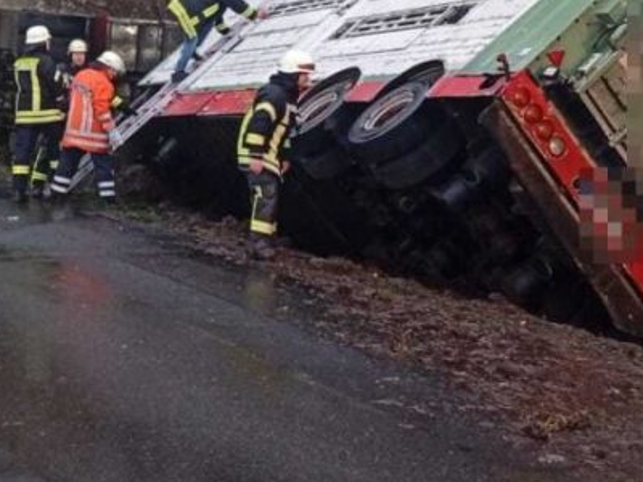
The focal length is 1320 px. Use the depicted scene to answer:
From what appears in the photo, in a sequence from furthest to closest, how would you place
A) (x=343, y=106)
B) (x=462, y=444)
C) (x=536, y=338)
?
1. (x=343, y=106)
2. (x=536, y=338)
3. (x=462, y=444)

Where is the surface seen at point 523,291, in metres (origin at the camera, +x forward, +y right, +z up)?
(8.57, 1.27, -0.31)

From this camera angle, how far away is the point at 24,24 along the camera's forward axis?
1502 centimetres

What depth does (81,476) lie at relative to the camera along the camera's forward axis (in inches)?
195

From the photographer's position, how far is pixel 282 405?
5.99 m

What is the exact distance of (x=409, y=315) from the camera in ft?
26.1

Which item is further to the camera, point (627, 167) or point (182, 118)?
point (182, 118)

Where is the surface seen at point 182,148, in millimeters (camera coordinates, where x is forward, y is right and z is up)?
(12363, -1309, 869)

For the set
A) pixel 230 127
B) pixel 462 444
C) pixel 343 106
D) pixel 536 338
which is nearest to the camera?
pixel 462 444

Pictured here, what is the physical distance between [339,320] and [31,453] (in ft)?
9.64

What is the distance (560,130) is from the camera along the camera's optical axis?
24.8ft

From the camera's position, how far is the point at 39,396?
596cm

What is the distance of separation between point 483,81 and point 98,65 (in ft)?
18.9

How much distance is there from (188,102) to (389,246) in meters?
2.70

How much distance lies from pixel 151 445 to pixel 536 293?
151 inches

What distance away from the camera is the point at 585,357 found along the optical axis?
708cm

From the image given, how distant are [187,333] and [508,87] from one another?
88.6 inches

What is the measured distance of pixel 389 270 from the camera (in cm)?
1010

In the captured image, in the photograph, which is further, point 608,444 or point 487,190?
point 487,190

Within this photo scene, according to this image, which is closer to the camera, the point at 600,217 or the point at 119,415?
the point at 119,415

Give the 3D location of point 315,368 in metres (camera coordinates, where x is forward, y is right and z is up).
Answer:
(6.68, -0.03, -0.63)

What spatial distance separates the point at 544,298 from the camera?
862cm

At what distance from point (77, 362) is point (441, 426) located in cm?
190
